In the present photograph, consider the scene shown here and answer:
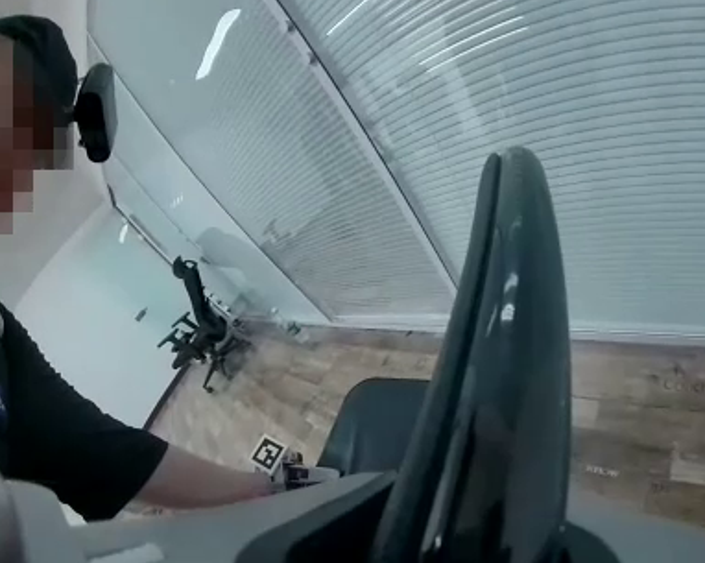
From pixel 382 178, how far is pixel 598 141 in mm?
576

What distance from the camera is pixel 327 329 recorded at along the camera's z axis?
6.599 feet

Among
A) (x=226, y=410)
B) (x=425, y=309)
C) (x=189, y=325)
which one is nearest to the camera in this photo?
(x=425, y=309)

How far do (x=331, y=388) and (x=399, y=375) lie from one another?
465 mm

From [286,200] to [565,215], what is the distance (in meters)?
1.066

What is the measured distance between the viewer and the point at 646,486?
30.1 cm

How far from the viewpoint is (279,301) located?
226.7 centimetres

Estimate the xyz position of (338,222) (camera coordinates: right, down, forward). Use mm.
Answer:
(-58, -237, 1164)

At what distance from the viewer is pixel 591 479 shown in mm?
418

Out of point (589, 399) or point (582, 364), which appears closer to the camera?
point (589, 399)

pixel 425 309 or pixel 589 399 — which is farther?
pixel 425 309

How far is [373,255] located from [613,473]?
113.4cm

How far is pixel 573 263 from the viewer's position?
0.623 meters

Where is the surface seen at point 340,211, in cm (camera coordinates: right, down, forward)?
(-5.0, -26.8, 110.8)

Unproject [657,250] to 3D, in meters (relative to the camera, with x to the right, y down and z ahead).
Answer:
(0.719, -0.122, 0.426)

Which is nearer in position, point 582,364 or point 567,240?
point 567,240

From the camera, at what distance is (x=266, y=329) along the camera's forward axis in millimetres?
2853

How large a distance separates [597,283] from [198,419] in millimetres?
3168

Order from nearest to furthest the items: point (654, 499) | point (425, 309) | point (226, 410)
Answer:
point (654, 499) < point (425, 309) < point (226, 410)

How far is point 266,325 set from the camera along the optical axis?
2.944 meters

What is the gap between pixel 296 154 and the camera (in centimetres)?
102.0

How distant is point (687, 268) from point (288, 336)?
8.045 feet

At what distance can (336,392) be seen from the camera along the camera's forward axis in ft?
4.702
